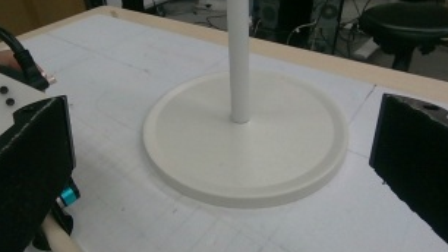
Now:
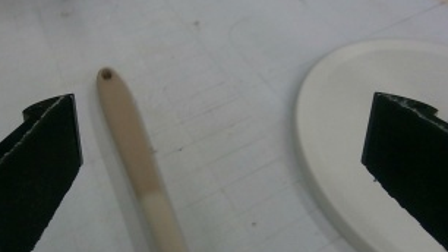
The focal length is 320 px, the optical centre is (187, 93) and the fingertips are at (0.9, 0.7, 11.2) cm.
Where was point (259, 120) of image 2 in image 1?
[122, 148]
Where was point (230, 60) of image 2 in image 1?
[98, 120]
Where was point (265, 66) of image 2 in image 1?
[123, 116]
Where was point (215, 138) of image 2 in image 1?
[91, 169]
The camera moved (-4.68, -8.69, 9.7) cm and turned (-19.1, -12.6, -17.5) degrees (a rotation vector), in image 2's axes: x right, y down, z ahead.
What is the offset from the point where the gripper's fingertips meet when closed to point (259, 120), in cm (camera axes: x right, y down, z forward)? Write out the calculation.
In image 1: (122, 148)
Lens distortion: small
With the camera's turn undone = (122, 148) rotated by (19.1, 12.6, 17.5) degrees = (196, 30)
Shift in y = 30 - 120 = -90 px
Pixels from centre = 30 - 93 = -63 px
Depth = (focal length * move down - pixels from centre * move ahead) / shift = (320 * (-8.69) - (-63) * 9.7) / (-90) = (-2780.8 - (-611.1)) / (-90) = -2169.7 / (-90) = 24.1 cm
Right of the camera = (x - centre x) * depth / focal length = (259 - 187) * 24.1 / 320 = 5.4 cm
Down from the camera = (y - centre y) * depth / focal length = (120 - 93) * 24.1 / 320 = 2.0 cm
From the fingertips = (right, down, depth) - fingertips = (5.4, 2.0, 24.1) - (0.9, 0.7, 11.2) = (4.5, 1.3, 12.9) cm
Is that point where the fingertips would close? no
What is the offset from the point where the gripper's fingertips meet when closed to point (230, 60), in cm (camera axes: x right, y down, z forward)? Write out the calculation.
In image 1: (98, 120)
Lens distortion: small
With the camera's turn undone = (98, 120) rotated by (19.1, 12.6, 17.5) degrees = (181, -4)
Shift in y = -4 - 60 = -64 px
Pixels from centre = -4 - 93 = -97 px
Depth = (focal length * move down - pixels from centre * move ahead) / shift = (320 * (-8.69) - (-97) * 9.7) / (-64) = (-2780.8 - (-940.9)) / (-64) = -1839.9 / (-64) = 28.7 cm
Right of the camera = (x - centre x) * depth / focal length = (230 - 187) * 28.7 / 320 = 3.9 cm
Down from the camera = (y - centre y) * depth / focal length = (60 - 93) * 28.7 / 320 = -3.0 cm
From the fingertips = (right, down, depth) - fingertips = (3.9, -3.0, 28.7) - (0.9, 0.7, 11.2) = (3.0, -3.7, 17.5) cm
Is that point where the fingertips would close? no
